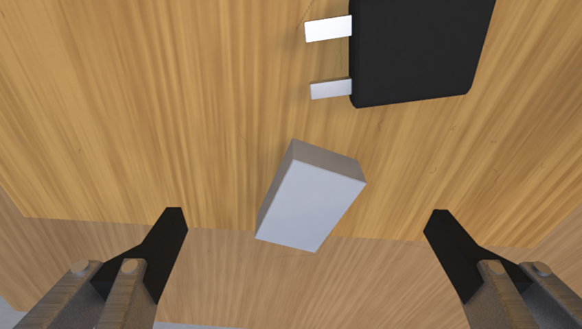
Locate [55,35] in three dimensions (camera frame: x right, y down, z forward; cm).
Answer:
(-9.2, -5.0, 9.8)

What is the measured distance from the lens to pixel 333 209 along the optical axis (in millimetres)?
128

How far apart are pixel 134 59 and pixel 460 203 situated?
18.8 cm

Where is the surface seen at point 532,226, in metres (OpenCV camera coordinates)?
(0.160, 0.041, 0.167)

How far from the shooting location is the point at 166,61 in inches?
4.11

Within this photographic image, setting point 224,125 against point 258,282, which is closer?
point 224,125

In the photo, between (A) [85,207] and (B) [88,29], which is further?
(A) [85,207]

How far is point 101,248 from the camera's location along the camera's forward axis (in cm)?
17.8

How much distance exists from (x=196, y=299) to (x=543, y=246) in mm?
273

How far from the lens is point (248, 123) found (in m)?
0.121

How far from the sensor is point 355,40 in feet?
0.289

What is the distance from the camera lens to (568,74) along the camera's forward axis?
0.357ft

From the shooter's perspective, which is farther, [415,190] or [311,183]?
[415,190]

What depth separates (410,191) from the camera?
5.81 inches

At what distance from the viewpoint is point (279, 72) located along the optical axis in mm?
107

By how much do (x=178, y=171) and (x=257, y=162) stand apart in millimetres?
43
